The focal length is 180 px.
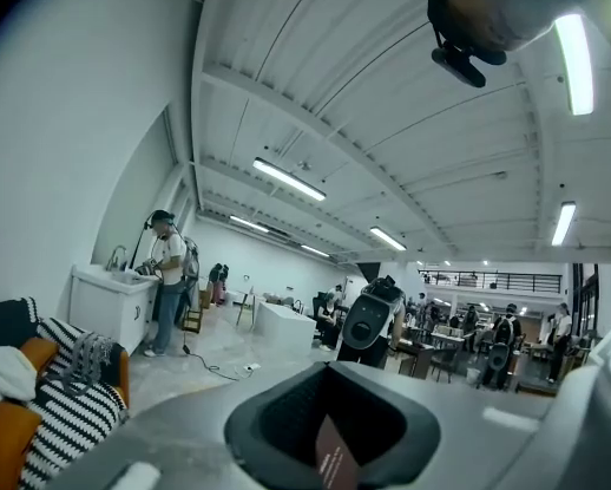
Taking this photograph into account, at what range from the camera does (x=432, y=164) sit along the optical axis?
1761 millimetres

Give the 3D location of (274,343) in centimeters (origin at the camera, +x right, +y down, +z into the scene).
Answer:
(-53.6, 158.1, 261.5)

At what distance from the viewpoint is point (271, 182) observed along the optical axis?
329.0 centimetres

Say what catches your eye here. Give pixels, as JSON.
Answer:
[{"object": "book", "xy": [337, 471]}]

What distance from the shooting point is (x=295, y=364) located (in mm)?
2136

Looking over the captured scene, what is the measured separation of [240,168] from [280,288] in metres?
2.983

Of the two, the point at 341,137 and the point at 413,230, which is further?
the point at 413,230

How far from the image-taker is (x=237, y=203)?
4.476 m

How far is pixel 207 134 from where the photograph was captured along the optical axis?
2.317 metres

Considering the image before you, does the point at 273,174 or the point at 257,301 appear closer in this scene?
the point at 273,174

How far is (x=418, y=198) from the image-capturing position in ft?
7.951

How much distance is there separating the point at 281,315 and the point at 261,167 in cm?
228.7

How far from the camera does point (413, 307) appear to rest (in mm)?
3597

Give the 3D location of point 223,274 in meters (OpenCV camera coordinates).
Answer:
(-2.122, 0.715, 4.365)

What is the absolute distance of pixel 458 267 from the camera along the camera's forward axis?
3546 millimetres

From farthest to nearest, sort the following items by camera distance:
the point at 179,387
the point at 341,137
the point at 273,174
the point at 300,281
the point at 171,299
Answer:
the point at 300,281 → the point at 273,174 → the point at 341,137 → the point at 171,299 → the point at 179,387

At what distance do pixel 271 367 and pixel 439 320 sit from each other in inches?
153.24

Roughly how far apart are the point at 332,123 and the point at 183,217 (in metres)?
3.815
